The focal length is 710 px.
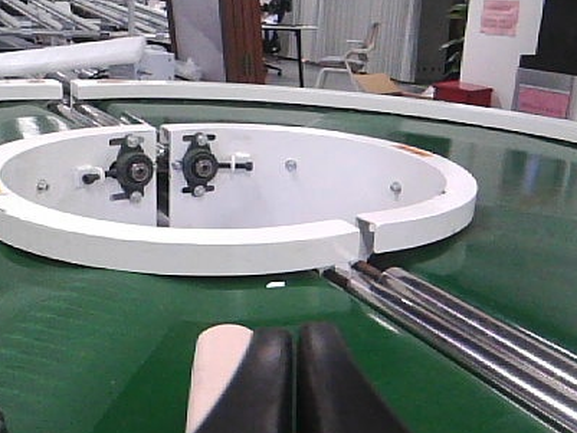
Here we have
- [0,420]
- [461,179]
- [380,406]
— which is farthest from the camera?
[461,179]

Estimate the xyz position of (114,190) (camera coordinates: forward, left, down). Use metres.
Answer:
(1.104, 0.271, -0.041)

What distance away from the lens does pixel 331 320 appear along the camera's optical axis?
0.597 meters

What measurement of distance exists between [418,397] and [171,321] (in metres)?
0.204

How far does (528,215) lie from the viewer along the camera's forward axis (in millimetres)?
941

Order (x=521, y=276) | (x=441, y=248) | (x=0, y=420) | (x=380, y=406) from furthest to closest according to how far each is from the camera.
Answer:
(x=441, y=248), (x=521, y=276), (x=0, y=420), (x=380, y=406)

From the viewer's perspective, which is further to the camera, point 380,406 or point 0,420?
point 0,420

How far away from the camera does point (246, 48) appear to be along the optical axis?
2202 millimetres

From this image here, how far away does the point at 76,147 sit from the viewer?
1.040m

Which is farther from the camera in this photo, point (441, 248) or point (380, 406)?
point (441, 248)

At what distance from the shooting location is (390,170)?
1.114 metres

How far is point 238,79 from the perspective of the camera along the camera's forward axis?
2.208 m

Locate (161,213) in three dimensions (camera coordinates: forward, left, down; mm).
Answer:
(1179, 211, -5)

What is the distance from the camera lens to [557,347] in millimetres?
580

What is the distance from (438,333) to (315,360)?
0.507 metres

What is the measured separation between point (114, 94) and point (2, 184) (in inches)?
36.08

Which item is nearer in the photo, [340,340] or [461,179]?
[340,340]

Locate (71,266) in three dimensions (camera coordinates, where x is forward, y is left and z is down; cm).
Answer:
(66.2, 20.2, 4.7)

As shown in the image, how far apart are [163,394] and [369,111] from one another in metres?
1.343

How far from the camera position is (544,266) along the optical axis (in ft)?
2.472

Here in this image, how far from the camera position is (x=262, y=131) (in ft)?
3.937

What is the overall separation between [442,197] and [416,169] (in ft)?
0.722

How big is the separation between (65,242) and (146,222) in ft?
1.636
